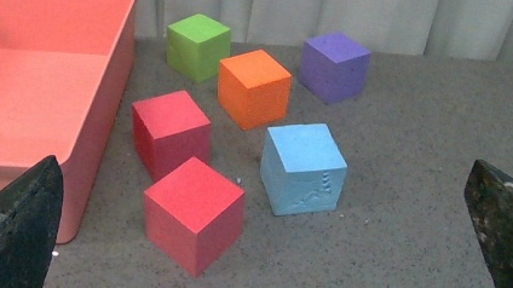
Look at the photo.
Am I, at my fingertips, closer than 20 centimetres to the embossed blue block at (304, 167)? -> no
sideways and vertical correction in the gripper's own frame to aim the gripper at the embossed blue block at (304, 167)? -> 6.8 centimetres right, 20.5 centimetres down
